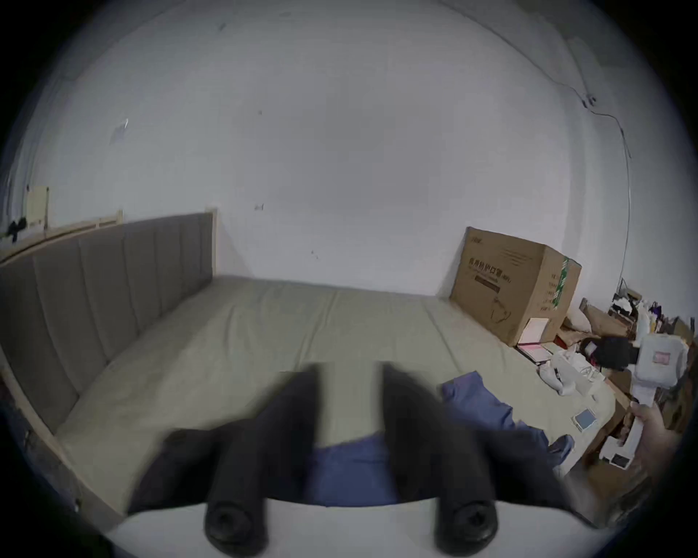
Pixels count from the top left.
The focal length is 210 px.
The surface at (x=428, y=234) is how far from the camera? I'd estimate 116.4 cm.
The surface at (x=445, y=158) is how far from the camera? I'd estimate 101.7 cm.
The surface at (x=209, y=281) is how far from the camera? I'd estimate 94.0 cm.
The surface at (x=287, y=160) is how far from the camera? I'd estimate 93.3 cm.
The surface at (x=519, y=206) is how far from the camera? I'd estimate 116.7 cm.
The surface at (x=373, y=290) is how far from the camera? I'd estimate 122.4 cm.
